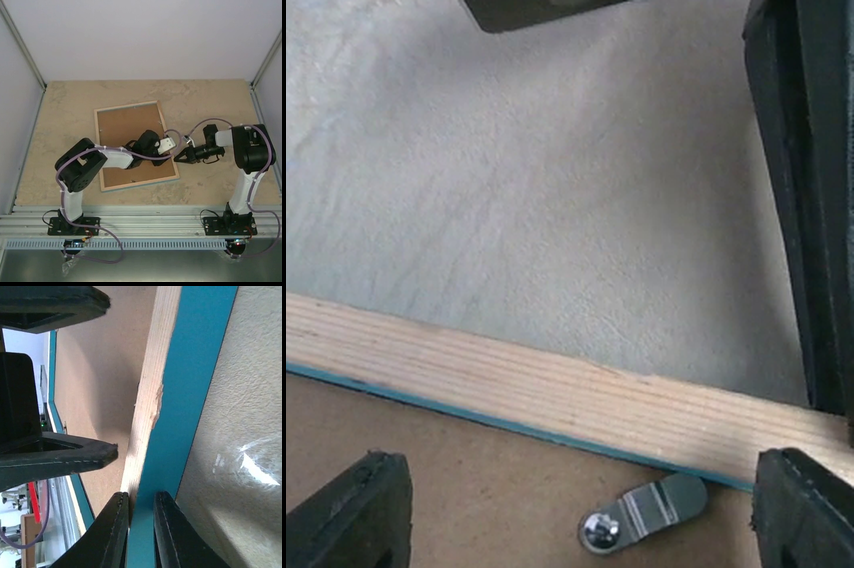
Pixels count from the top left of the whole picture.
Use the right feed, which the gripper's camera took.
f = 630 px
The physical length of the small metal turn clip at pixel 645,510 comes to roughly 2.5 cm.
From the viewpoint of this photo, the small metal turn clip at pixel 645,510 is 11.1 cm away.
